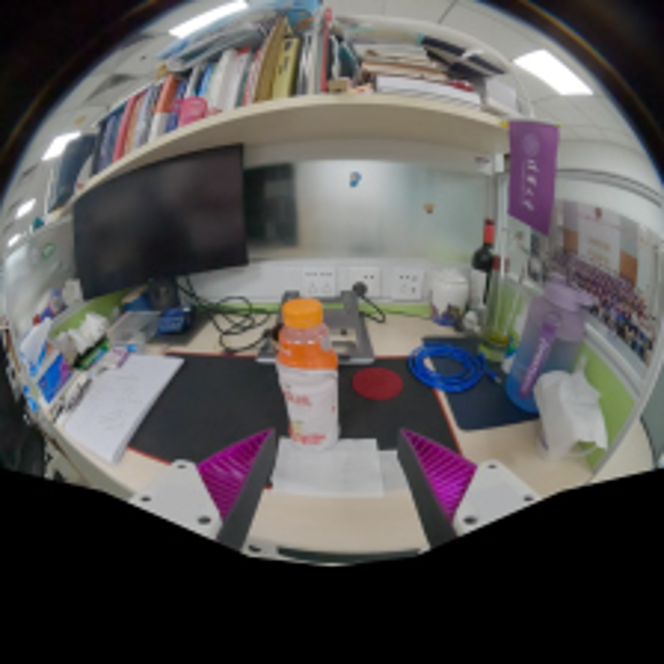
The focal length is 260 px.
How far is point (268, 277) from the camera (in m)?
0.671
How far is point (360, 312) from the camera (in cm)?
66.8
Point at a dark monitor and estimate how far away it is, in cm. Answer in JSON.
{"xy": [182, 214], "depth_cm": 50.5}
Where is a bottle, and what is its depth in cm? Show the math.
Pixel: (306, 366)
Edges: (280, 374), (336, 374)
Apparent size = 336 − 280 = 56 px
Actual size ≈ 5.8 cm
Depth = focal length × actual size ÷ apparent size = 260 × 5.8 ÷ 56 = 26.9 cm
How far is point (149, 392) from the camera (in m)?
0.384
